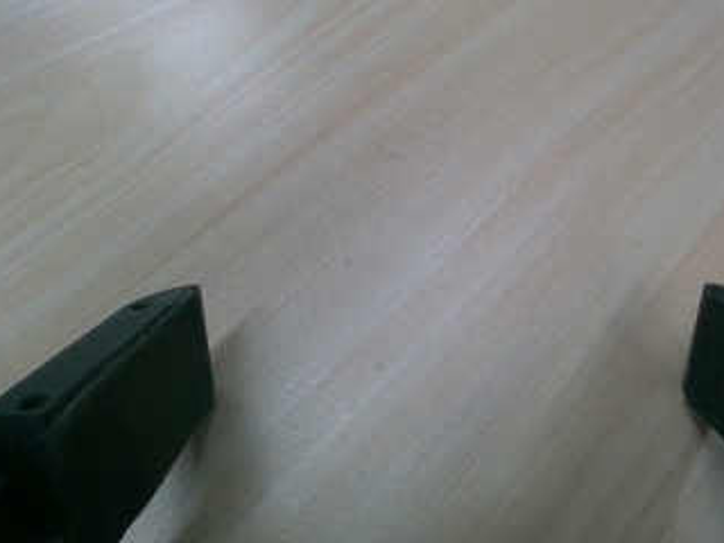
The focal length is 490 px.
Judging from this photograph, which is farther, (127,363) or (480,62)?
(480,62)

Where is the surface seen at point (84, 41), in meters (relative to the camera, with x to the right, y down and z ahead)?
(-0.081, -0.067, 0.148)

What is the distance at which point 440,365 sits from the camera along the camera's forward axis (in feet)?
0.33

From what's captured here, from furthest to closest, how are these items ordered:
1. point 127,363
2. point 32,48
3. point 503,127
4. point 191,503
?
point 32,48 > point 503,127 > point 191,503 > point 127,363

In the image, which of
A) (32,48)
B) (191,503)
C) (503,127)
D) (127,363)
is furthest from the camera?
(32,48)

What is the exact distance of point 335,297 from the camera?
4.23 inches

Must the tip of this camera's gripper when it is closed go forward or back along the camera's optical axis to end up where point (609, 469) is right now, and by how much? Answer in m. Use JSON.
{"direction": "back", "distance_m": 0.023}

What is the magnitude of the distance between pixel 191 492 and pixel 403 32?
13.0 centimetres

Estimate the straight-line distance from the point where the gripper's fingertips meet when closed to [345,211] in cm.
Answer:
3.1

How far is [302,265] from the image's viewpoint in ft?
0.36

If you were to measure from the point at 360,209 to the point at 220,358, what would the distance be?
0.151 feet

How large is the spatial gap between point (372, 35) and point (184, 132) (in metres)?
0.06

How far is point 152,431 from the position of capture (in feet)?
0.24

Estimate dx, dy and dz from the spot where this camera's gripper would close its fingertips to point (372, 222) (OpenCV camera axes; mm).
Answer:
(-16, -18, 4)

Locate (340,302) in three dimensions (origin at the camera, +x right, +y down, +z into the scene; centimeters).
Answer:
(-0.4, 0.7, 10.7)

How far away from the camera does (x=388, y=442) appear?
0.09 metres

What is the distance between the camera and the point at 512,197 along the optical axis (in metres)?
0.12

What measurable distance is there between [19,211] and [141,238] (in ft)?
0.10

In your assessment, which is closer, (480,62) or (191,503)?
(191,503)

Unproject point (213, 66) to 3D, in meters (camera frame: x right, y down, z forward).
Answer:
(-0.042, -0.058, 0.141)

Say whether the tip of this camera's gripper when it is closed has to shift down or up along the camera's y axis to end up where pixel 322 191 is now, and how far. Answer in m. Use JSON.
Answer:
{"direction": "up", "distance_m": 0.026}

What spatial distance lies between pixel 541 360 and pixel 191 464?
0.07 meters

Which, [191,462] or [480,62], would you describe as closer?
[191,462]

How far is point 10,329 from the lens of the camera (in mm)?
109

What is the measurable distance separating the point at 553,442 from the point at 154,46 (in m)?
0.15

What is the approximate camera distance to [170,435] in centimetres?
7.8

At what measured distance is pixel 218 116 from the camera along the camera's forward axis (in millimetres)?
133
